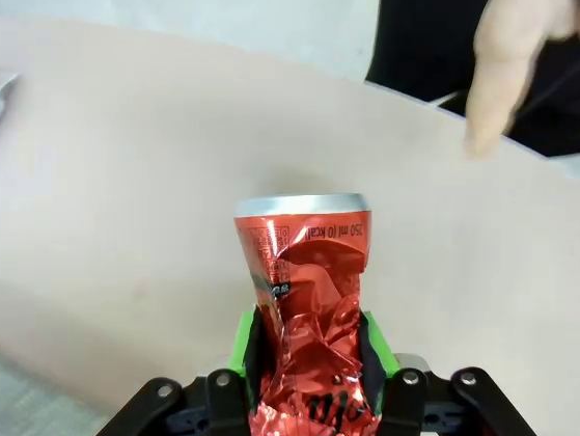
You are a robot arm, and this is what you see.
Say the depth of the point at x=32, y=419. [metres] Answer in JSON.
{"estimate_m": 0.182}

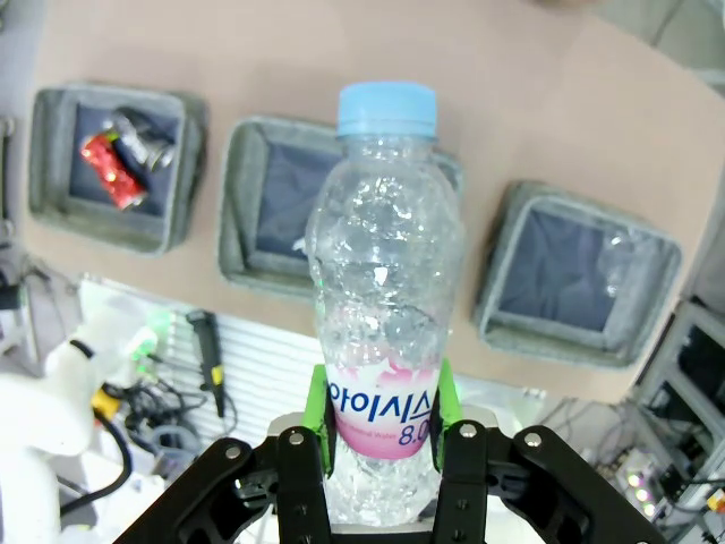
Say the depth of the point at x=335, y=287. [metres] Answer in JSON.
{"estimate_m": 0.110}

